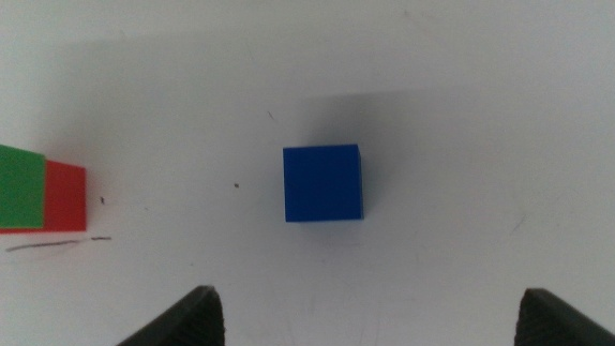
Please identify which of the blue cube seen at (323, 167) and the green cube seen at (23, 164) is closest to the gripper fingertips. The blue cube
